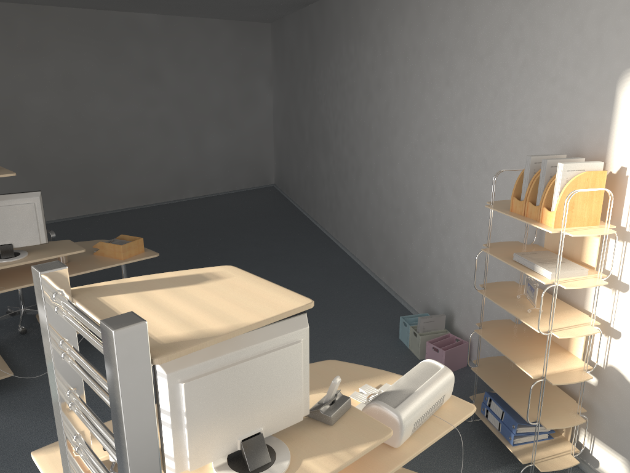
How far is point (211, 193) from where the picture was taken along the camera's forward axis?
9835 millimetres

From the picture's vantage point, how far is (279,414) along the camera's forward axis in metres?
1.76

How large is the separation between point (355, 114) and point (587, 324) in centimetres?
390

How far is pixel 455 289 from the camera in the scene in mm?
4199

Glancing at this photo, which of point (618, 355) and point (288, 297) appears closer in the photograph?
point (288, 297)

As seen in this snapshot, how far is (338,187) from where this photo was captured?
6845mm

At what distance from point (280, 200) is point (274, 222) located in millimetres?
1466

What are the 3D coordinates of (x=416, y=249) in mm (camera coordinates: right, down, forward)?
(896, 116, 4803)

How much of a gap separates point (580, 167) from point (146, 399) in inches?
84.4

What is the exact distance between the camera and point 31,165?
25.3 ft

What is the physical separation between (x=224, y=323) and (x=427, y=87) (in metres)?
3.54

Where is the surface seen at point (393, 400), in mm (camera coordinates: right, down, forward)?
(296, 617, 2059)

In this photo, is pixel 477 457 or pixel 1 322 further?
pixel 1 322

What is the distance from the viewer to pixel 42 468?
75.7 inches

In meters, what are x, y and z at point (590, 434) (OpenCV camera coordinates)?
(1.48, 1.06, 2.93)

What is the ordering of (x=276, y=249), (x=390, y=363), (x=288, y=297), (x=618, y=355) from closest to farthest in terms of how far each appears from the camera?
1. (x=288, y=297)
2. (x=618, y=355)
3. (x=390, y=363)
4. (x=276, y=249)

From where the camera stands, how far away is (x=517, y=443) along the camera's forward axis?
296cm

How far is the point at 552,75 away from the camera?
299 cm

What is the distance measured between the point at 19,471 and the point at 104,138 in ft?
20.5

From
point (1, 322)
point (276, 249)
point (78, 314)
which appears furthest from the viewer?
point (276, 249)

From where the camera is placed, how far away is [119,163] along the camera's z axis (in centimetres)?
856

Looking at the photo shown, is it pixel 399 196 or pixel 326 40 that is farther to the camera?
pixel 326 40

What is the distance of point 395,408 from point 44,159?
736 centimetres
